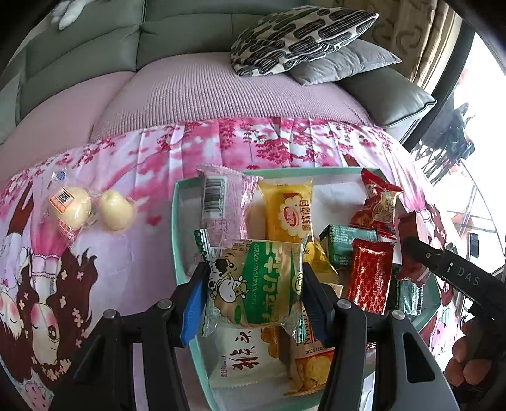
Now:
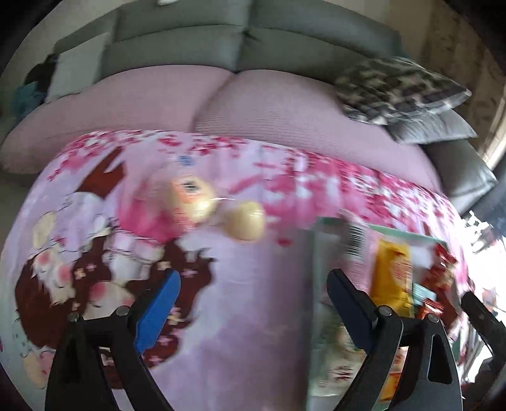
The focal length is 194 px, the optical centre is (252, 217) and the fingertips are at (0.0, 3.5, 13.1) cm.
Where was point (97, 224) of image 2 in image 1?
[21, 257]
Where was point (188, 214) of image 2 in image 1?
[66, 222]
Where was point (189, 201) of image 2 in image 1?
[64, 210]
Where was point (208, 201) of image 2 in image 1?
[79, 204]
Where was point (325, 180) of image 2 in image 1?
[201, 144]
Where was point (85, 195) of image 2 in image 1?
[11, 236]
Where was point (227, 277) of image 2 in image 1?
[108, 270]
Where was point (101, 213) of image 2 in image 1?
[22, 246]
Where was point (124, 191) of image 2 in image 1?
[33, 220]
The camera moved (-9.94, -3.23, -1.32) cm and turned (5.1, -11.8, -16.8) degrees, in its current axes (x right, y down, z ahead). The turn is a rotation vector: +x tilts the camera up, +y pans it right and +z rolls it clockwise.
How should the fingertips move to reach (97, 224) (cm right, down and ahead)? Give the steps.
In image 1: (21, 257)
Lens distortion: too large to triangulate
Estimated depth ≈ 18.6 cm
Right of the camera ≈ -19.3 cm
Down from the camera ≈ 0.9 cm
From the fingertips = (right, down, depth) − fingertips = (-19.3, 0.9, 18.6) − (0.0, 3.5, 13.1) = (-19.3, -2.6, 5.5) cm
If I closed now, would that point be between the fingertips? no
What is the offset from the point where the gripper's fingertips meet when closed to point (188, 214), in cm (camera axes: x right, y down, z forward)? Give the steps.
In image 1: (66, 222)
Lens distortion: too large to triangulate
Estimated depth ≈ 18.6 cm
Right of the camera ≈ -6.3 cm
Down from the camera ≈ -0.3 cm
From the fingertips = (right, down, depth) − fingertips = (-6.3, -0.3, 18.6) − (0.0, 3.5, 13.1) = (-6.3, -3.8, 5.5) cm
If I closed now, would that point be between the fingertips? no
